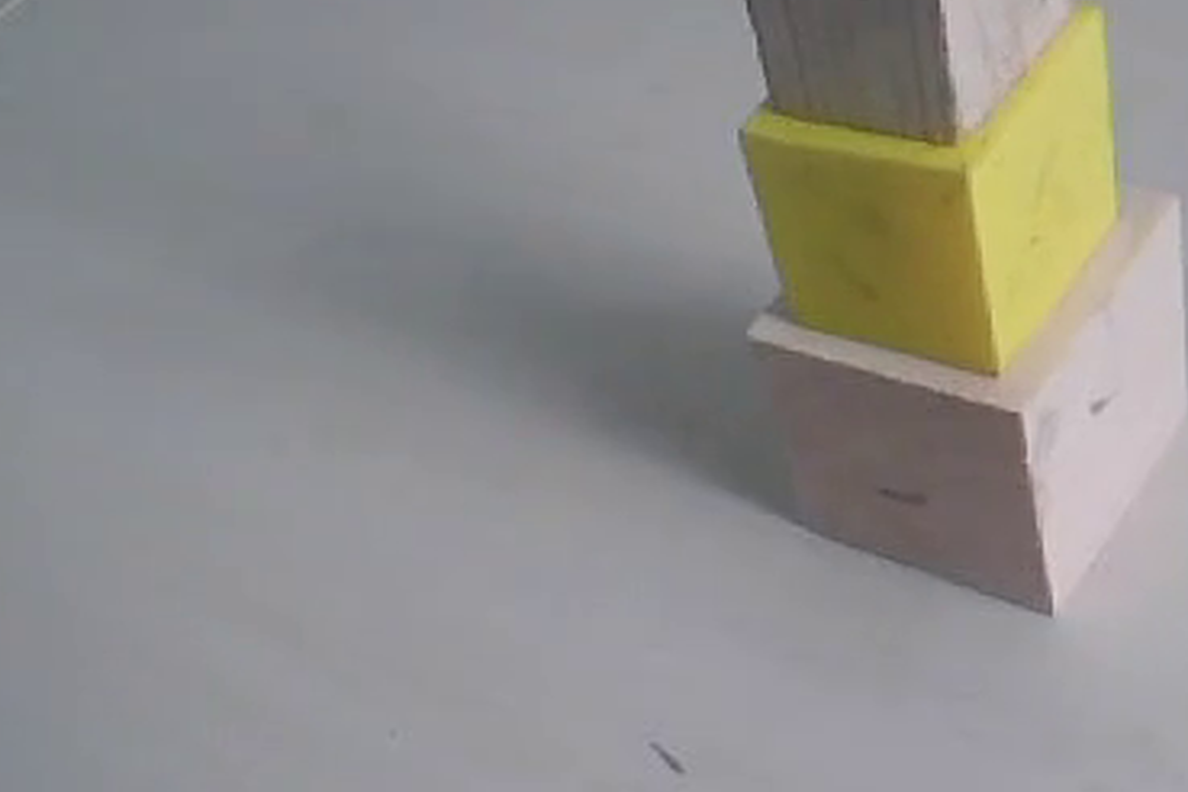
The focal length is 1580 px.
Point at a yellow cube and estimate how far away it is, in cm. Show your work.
Position in the image: (922, 249)
Opposite edges: (780, 273), (1114, 166)
Apparent size = sqrt((1114 - 780)**2 + (273 - 166)**2) = 351 px
True size ~ 8.2 cm
Depth = focal length * true size / apparent size = 1580 * 8.2 / 351 = 36.9 cm
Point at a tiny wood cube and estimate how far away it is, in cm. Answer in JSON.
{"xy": [986, 481], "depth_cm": 38.3}
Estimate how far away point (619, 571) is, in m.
0.47
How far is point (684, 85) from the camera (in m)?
0.63
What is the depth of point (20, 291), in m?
0.67
